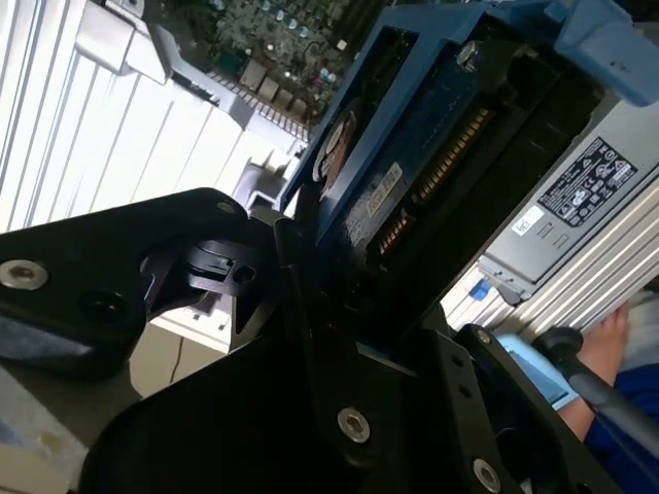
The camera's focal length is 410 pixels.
Query: How far into the scene is the point at <601, 282>, counting from the camera?
A) 33.1 cm
B) 18.8 cm
C) 58.5 cm
D) 10.6 cm
Result: C
Query: Camera distance of the point at <210, 336>?
A) 41.1 cm
B) 91.5 cm
C) 136.7 cm
D) 61.3 cm
Result: D
Query: Find the distance between the point at <490, 434> and the camera.
A) 11.8 cm
B) 17.8 cm
C) 7.7 cm
Result: C
Query: Is the point at <392, 103> at a shallower depth than the point at <176, 179>?
A) Yes
B) No
Result: A
Query: Need depth of the point at <77, 428> from the camera.
A) 9.4 cm
B) 5.5 cm
Result: B
Query: Using depth, how far is the point at <77, 428> from the point at <392, 103>?
A) 6.8 cm
B) 10.4 cm
Result: B
Query: how far the point at <210, 336> from the point at <601, 282>
A) 28.8 cm
B) 117.8 cm
C) 58.3 cm
D) 14.2 cm
Result: C
